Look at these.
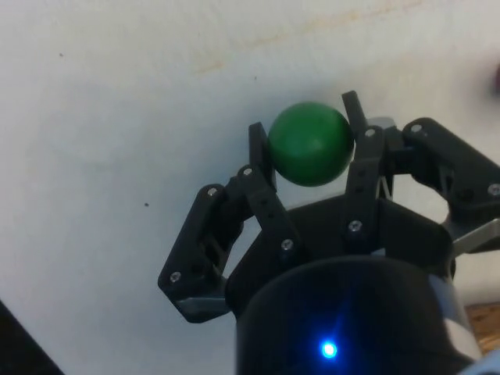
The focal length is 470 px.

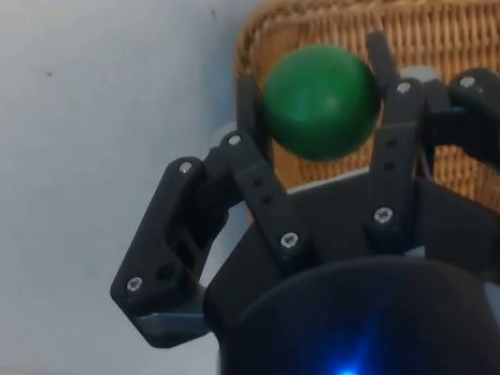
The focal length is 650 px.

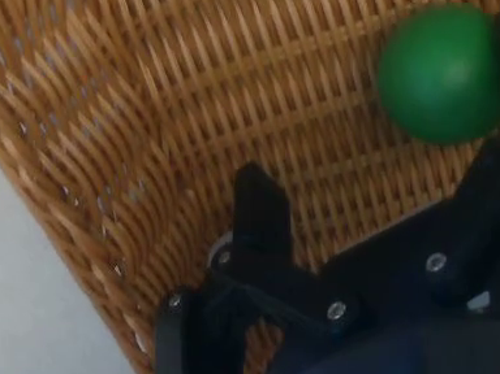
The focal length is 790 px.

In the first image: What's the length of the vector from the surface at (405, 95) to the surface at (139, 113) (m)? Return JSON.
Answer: {"estimate_m": 0.165}
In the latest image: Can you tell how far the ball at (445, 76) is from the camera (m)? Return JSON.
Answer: {"estimate_m": 0.230}
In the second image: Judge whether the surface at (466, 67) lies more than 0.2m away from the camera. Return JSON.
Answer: {"estimate": true}
